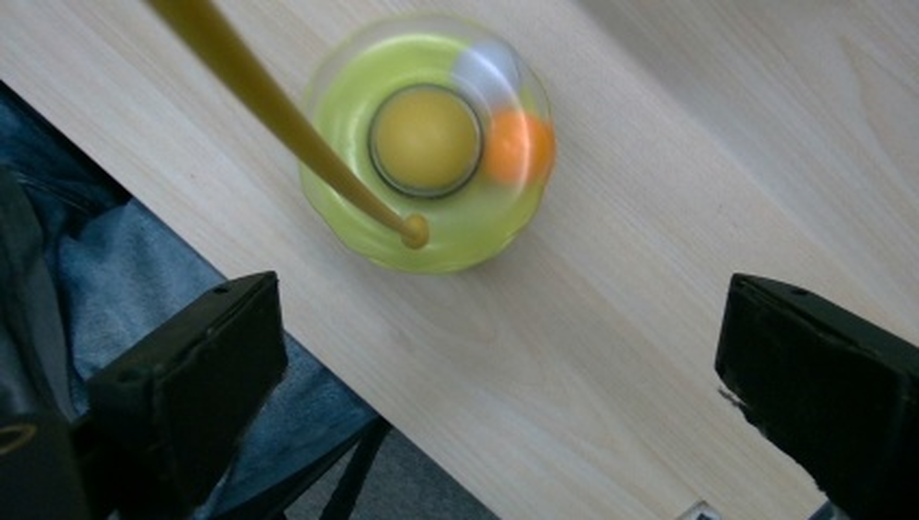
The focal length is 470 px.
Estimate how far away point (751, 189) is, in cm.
20.7
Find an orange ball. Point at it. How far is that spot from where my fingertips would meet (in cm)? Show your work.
Where the fingertips would meet: pixel (495, 287), depth ≈ 11.2 cm
Orange ball: pixel (519, 159), depth ≈ 15.4 cm
Ahead = object depth - fingertip depth = 15.4 - 11.2 = 4.2 cm
Right of the fingertips ≈ 1.1 cm
Down from the fingertips ≈ -3.9 cm
Straight-line distance = √(ahead² + right² + down²) = √(4.2² + 1.1² + (-3.9)²) = 5.8 cm
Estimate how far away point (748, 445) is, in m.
0.217
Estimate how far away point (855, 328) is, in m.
0.067
